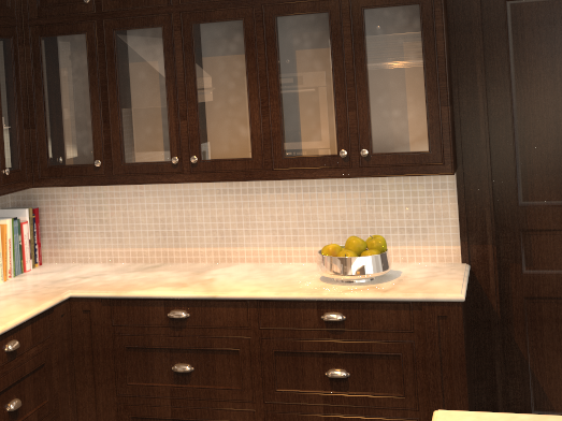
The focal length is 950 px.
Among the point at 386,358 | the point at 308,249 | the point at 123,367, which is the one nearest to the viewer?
the point at 386,358

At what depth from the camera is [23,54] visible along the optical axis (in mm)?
4453

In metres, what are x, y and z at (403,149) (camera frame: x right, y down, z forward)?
(0.52, -0.26, 4.14)

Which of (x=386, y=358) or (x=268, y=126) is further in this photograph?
(x=268, y=126)

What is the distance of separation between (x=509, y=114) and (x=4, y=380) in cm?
246

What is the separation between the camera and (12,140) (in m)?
4.36

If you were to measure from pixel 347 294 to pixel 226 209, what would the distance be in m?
0.95

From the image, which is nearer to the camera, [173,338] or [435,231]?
[173,338]

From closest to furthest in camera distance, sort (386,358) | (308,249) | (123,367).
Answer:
(386,358) → (123,367) → (308,249)

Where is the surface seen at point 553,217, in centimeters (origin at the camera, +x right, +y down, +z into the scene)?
(120, 2, 441)

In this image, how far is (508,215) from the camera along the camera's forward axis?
4.45 m

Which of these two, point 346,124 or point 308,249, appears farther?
point 308,249

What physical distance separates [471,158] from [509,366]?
97cm

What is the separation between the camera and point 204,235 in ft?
15.4

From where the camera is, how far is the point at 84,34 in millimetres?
4382

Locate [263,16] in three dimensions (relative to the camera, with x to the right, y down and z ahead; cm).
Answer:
(-7, -86, 418)

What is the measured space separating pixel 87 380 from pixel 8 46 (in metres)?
1.58

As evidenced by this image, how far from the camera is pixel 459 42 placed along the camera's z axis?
14.1 ft

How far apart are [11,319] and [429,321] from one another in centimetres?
165

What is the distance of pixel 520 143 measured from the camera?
441 cm

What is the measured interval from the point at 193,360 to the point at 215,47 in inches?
54.3

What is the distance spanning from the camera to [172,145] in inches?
172

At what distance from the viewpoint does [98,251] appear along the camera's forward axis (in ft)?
15.9
